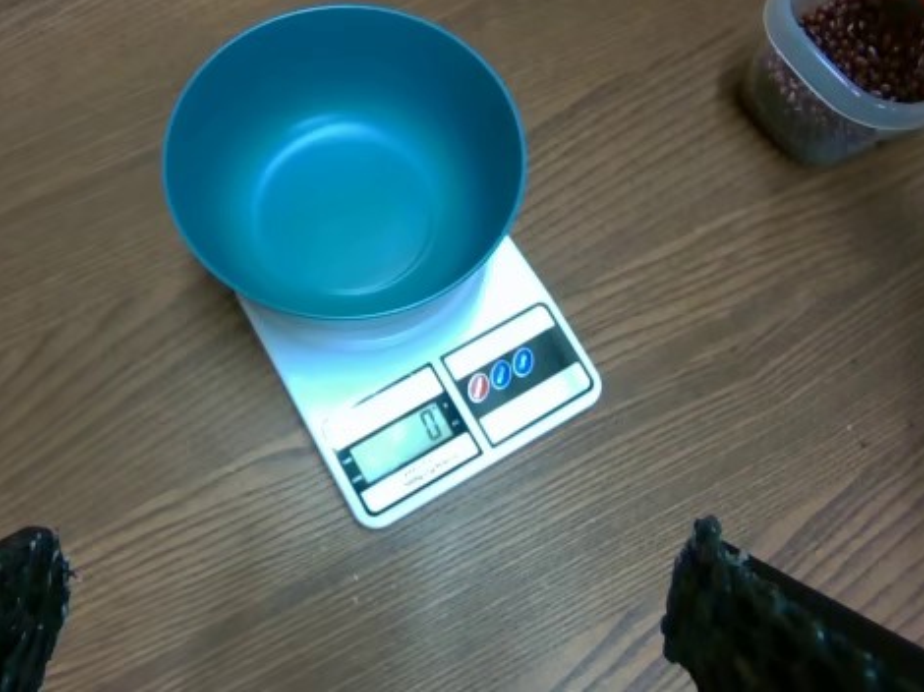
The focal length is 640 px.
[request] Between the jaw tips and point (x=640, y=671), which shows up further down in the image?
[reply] Point (x=640, y=671)
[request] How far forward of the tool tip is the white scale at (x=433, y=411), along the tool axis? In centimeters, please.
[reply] 21.7
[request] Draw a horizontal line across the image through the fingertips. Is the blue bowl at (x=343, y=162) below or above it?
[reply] Above
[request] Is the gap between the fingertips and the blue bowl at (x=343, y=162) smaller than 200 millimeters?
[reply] No
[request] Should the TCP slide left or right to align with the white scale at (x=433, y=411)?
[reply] right
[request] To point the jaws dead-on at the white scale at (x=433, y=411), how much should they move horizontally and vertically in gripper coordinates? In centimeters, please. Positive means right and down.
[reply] [2.9, 11.2]
